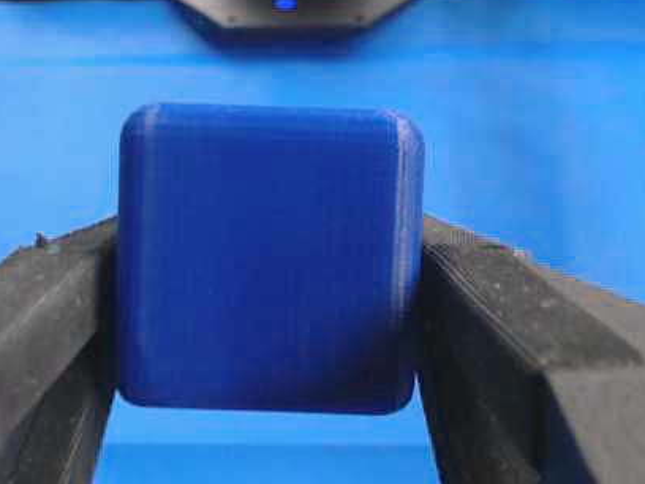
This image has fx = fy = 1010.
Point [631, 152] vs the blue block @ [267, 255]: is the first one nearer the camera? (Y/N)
N

